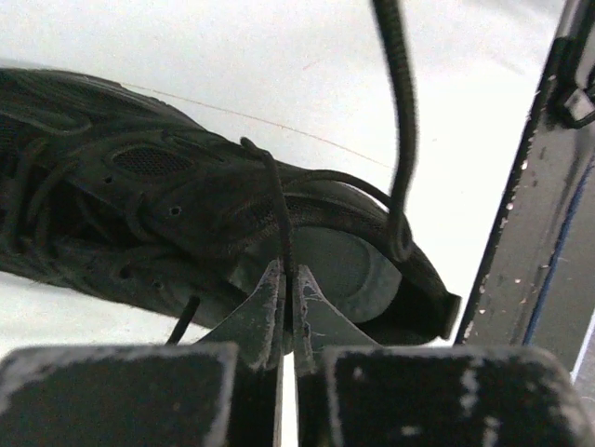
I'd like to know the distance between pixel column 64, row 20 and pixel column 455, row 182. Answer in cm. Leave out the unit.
26.4
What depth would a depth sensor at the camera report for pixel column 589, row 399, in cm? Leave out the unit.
35.7
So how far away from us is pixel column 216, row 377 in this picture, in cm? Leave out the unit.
3.3
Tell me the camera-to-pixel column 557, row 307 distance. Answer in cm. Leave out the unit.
32.9
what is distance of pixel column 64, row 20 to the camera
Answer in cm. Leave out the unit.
21.1
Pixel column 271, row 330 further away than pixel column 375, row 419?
Yes.
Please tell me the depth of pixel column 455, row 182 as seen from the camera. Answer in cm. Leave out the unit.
29.1
